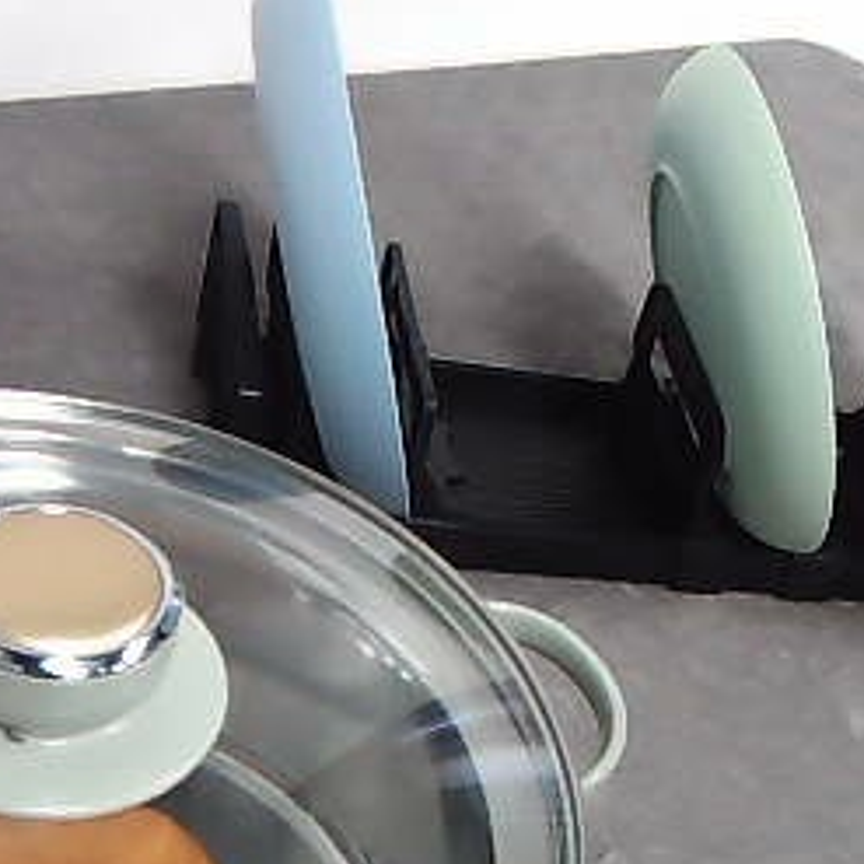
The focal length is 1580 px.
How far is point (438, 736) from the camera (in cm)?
40.9
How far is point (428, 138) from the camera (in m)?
0.873
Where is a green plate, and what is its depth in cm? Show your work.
Position in the image: (732, 257)
Opposite edges: (688, 60), (797, 552)
Apparent size = √((797 - 688)² + (552 - 60)²) = 504 px
Physical size ≈ 19.6 cm
Depth = focal length × physical size / apparent size = 1580 × 19.6 / 504 = 61.4 cm
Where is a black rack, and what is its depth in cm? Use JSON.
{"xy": [547, 473], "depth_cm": 68.6}
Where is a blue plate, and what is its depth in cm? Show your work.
Position in the image: (299, 43)
Opposite edges: (283, 240), (369, 226)
Apparent size = √((369 - 283)² + (240 - 226)²) = 87 px
Physical size ≈ 2.8 cm
Depth = focal length × physical size / apparent size = 1580 × 2.8 / 87 = 50.9 cm
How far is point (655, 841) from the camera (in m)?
0.567
